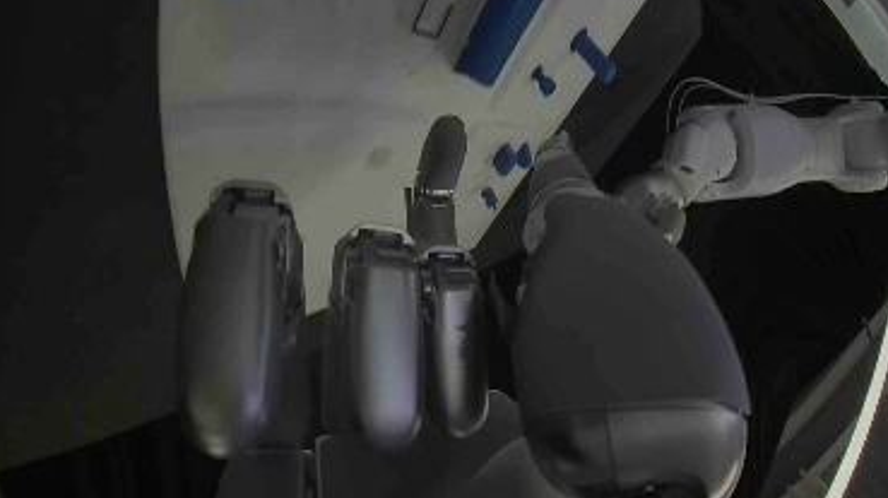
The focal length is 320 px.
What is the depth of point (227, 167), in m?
0.13
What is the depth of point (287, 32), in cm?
12.2
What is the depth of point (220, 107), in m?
0.12
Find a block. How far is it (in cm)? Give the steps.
Position in the image: (504, 15)
Opposite edges: (482, 10), (524, 35)
Span in the image = sqrt((524 - 482)**2 + (35 - 10)**2) = 49 px
Physical span ~ 2.7 cm
Distance = focal length * physical span / span in the image = 320 * 2.7 / 49 = 17.6 cm
